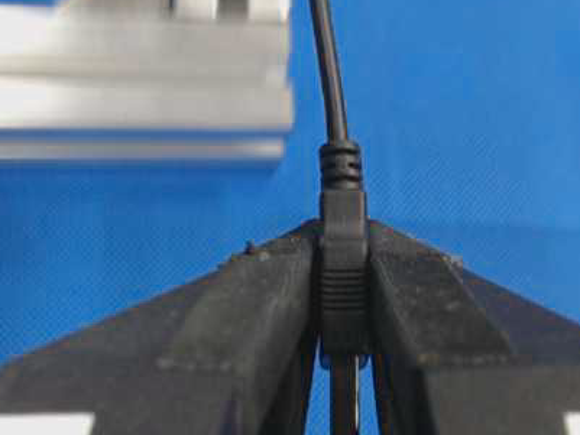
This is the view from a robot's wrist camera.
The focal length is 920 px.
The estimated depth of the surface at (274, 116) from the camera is 23 cm.
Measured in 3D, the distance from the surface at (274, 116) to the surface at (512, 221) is 8 cm.
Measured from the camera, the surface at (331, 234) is 14 cm away.
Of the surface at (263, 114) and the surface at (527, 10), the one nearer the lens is the surface at (263, 114).
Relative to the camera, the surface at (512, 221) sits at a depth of 26 cm.
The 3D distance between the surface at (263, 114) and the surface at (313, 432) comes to 8 cm.
